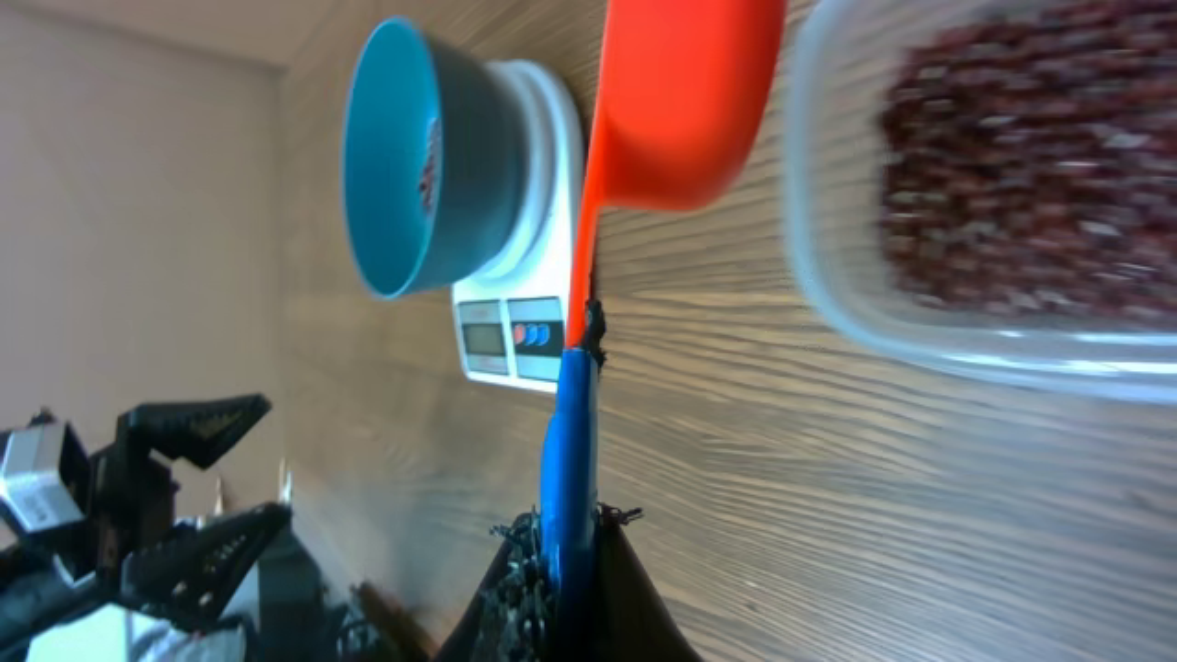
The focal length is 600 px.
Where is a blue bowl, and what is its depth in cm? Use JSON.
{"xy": [411, 181], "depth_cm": 44.9}
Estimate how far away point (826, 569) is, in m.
0.257
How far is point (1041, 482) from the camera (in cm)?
19.6
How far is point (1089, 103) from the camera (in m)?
0.156
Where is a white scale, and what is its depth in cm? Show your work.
Location: (512, 296)
Endpoints: (500, 382), (536, 64)
Span in the image = √((536 − 500)² + (382 − 64)²) = 320 px
True span ≈ 21.6 cm
Distance from the camera = focal length × true span ÷ span in the image = 600 × 21.6 ÷ 320 = 40.5 cm
